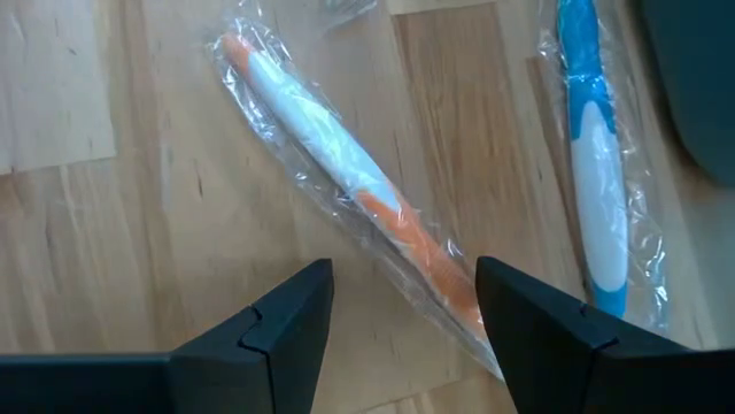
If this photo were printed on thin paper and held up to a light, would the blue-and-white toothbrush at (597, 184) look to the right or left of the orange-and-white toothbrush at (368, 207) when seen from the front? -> right
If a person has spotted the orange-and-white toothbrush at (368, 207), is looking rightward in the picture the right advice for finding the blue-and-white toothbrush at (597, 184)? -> yes
